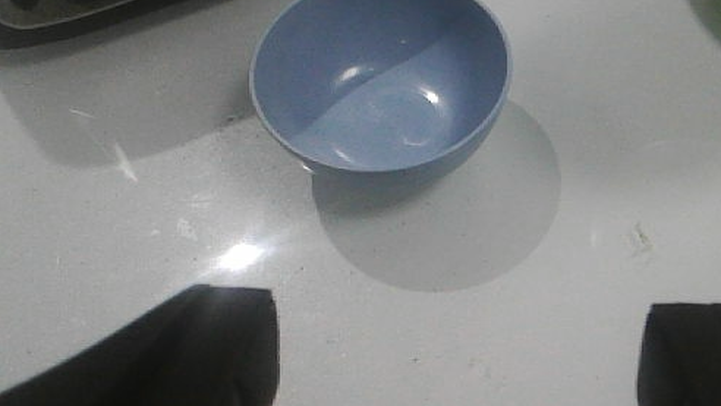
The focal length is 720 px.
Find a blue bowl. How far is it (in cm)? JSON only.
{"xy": [381, 72], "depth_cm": 43.3}
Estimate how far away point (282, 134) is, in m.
0.376
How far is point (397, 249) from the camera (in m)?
0.376
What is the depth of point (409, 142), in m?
0.412
